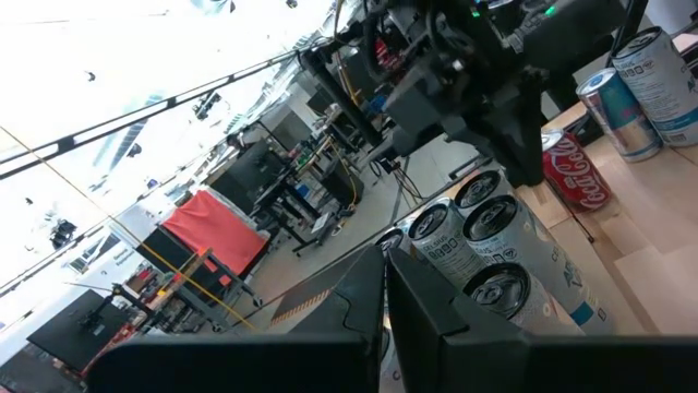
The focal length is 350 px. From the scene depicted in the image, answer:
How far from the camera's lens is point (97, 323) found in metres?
2.808

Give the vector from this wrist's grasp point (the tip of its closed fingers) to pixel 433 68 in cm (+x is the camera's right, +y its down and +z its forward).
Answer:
(4.0, -9.9, 10.6)

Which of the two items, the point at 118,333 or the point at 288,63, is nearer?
the point at 118,333

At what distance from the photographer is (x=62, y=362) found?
8.092ft

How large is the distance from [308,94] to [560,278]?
5.361m

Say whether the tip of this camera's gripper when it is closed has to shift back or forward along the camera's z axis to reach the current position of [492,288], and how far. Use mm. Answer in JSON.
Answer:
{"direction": "forward", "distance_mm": 130}

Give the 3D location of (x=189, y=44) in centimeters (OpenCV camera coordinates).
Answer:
(-183.5, -175.0, 395.1)

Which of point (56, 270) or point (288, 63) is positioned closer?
point (56, 270)

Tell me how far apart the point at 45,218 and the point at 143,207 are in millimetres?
1009

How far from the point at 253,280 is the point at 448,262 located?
17.498ft

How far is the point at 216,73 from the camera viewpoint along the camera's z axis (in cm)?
434.7

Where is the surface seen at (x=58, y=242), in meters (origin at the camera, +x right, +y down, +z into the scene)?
(-3.410, 0.502, 4.057)

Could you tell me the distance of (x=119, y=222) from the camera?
4468 millimetres

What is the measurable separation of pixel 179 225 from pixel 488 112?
5.299 m

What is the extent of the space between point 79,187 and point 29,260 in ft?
3.083

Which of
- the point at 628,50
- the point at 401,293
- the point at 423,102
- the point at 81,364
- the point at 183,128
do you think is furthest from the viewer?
the point at 183,128

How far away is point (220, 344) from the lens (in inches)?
1.37

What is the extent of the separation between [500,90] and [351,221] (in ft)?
13.318

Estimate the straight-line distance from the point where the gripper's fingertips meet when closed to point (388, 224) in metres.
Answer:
3.319

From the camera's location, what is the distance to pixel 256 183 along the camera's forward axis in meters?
4.393

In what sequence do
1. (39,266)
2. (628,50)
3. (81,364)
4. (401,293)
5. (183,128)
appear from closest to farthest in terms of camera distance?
(401,293) → (628,50) → (81,364) → (39,266) → (183,128)

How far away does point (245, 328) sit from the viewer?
13.408 feet

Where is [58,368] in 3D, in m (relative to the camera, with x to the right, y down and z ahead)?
(-2.110, 1.212, 2.513)

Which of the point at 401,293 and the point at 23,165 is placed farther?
the point at 23,165

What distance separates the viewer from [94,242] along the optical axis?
4.295m

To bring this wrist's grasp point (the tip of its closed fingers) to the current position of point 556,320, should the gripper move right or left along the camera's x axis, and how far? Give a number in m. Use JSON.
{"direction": "right", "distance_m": 0.119}

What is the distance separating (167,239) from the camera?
474.4 cm
